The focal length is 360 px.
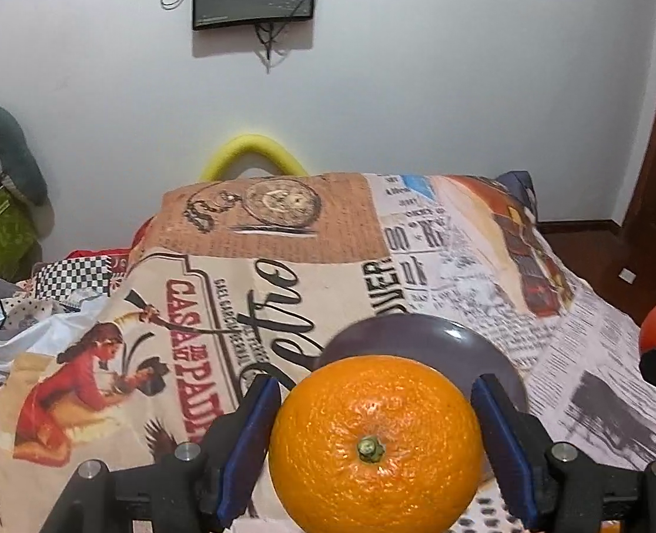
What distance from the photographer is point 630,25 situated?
1.035 m

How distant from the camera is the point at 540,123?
1.344m

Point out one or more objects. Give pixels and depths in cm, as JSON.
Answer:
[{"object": "dark plate", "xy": [412, 340], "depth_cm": 34.5}]

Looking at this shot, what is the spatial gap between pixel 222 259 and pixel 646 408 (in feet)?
1.799

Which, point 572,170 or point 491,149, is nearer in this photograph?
point 491,149

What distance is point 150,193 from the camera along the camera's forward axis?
4.087ft

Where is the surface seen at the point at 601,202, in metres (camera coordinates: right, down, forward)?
(1.593, -0.411, 1.672)

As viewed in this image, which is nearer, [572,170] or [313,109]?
[313,109]

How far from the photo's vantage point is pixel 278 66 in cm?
109.6

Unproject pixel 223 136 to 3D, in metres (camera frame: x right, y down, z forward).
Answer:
(-0.381, -0.461, 1.198)

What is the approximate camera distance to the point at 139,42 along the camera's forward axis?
937 mm

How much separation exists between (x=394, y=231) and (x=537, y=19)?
1343 millimetres

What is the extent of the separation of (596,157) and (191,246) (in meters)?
1.985

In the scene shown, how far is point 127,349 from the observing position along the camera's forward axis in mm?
317

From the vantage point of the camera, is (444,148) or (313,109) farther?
(444,148)

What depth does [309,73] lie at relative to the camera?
1126 millimetres

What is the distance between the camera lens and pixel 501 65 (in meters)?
1.177

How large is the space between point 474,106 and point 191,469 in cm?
151.9
